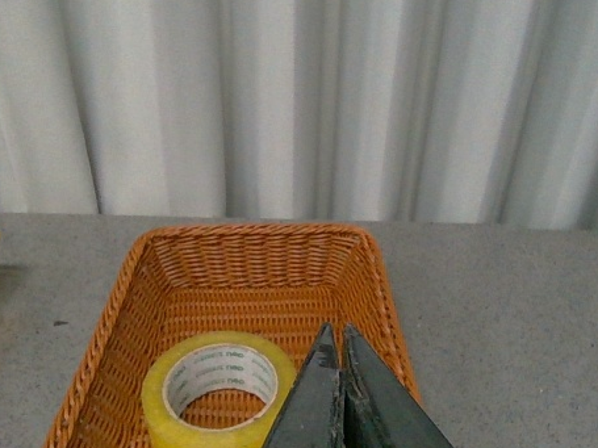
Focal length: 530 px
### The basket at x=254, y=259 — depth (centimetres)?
54.7 centimeters

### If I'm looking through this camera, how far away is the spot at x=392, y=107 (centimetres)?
63.0 centimeters

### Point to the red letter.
No red letter in view

